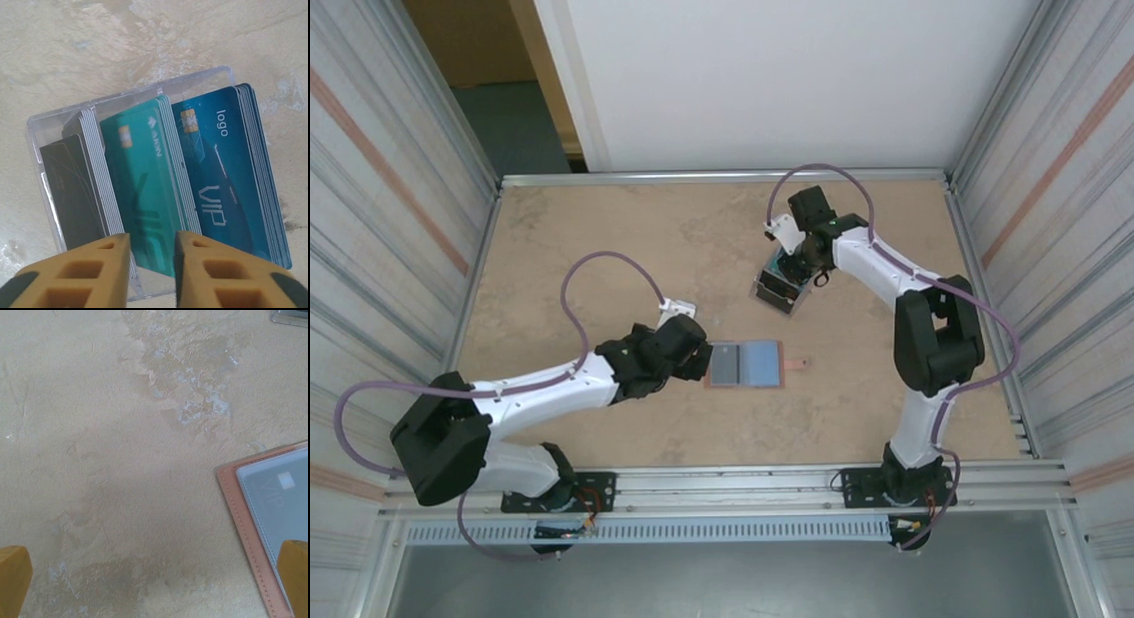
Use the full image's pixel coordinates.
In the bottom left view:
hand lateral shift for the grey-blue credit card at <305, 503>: Right by 102 mm
